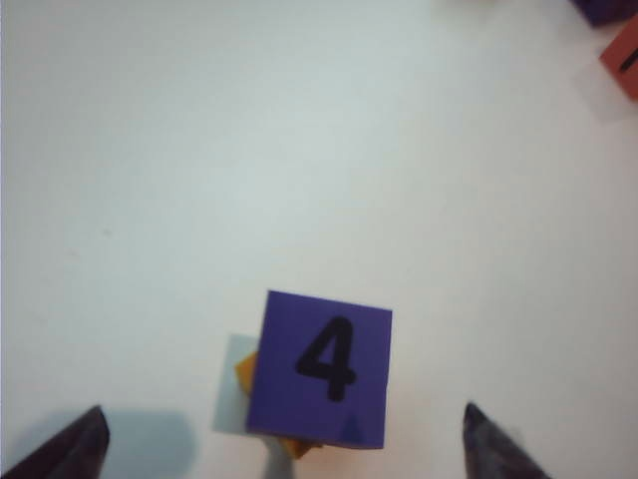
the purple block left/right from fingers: right: 0.7 centimeters
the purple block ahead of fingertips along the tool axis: 6.0 centimeters
